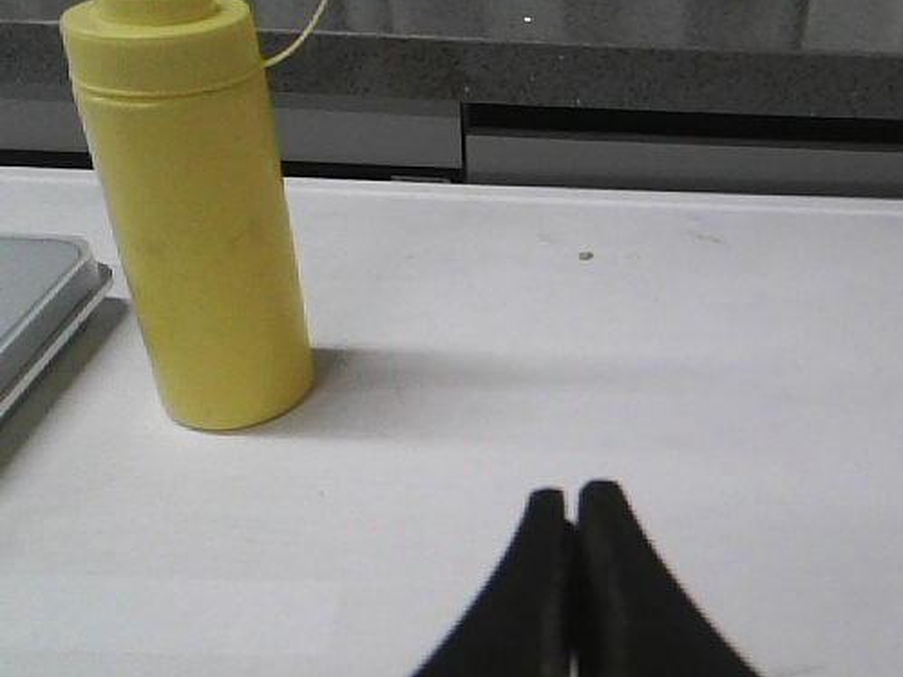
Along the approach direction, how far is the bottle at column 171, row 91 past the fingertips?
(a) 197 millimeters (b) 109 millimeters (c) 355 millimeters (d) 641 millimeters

(a)

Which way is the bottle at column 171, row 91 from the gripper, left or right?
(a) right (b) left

(b)

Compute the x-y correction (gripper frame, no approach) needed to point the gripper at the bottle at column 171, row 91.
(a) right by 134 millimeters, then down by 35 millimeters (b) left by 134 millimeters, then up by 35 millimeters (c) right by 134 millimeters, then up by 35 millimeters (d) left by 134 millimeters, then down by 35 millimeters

(b)

